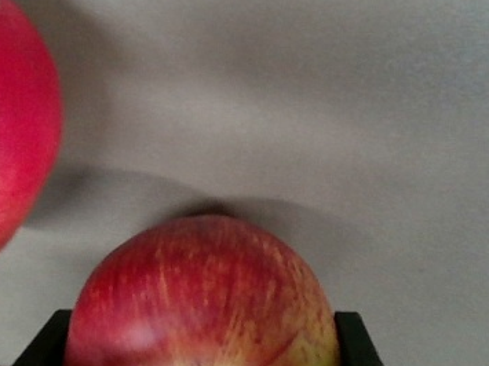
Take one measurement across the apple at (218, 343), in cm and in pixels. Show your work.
True span ~ 6.5 cm
Opposite edges: (66, 343), (336, 343)
Apparent span = 336 - 66 = 270 px
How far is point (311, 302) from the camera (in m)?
0.131
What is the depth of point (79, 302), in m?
0.134
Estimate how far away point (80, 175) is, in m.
0.172
